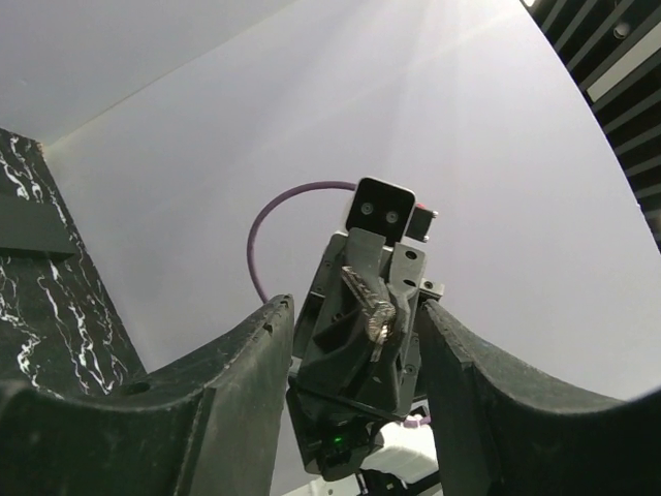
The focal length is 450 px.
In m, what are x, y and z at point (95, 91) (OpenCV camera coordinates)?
(-0.451, -0.301, 0.888)

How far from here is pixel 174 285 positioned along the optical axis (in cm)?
90.3

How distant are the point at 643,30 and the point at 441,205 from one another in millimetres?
2014

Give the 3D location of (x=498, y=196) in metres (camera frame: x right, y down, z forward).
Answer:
(0.312, -0.095, 0.810)

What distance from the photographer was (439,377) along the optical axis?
0.342ft

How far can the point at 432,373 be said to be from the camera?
0.371 ft

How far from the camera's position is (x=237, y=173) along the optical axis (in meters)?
0.897

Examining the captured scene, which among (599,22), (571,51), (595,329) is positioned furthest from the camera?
(571,51)

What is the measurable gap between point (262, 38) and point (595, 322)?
83.7cm

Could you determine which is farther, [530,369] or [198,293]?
[198,293]

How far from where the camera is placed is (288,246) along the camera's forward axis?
0.873 m

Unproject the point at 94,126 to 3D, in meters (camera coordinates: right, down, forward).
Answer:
(-0.485, -0.250, 0.952)

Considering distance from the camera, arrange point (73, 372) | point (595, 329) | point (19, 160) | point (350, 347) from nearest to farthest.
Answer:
1. point (350, 347)
2. point (73, 372)
3. point (595, 329)
4. point (19, 160)

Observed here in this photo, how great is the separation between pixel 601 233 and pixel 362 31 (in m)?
0.592

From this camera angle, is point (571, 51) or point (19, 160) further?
point (571, 51)

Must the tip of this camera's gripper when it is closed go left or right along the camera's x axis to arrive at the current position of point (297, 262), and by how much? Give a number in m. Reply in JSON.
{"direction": "left", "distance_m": 0.069}

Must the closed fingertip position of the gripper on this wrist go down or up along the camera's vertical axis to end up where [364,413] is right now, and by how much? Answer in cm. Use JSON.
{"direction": "down", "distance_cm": 6.8}

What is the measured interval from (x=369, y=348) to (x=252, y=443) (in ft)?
0.310

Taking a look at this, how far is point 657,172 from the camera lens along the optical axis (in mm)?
2415

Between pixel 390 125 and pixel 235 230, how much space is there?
0.363 metres

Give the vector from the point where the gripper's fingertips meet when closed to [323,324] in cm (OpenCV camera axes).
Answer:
(-1.1, 2.3, 9.5)

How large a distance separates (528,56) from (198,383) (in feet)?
3.025

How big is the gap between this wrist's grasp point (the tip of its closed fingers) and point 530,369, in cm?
7.3

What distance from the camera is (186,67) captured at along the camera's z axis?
929mm

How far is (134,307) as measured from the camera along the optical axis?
912 mm

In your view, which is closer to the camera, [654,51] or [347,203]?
[347,203]

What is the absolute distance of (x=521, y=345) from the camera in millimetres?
787
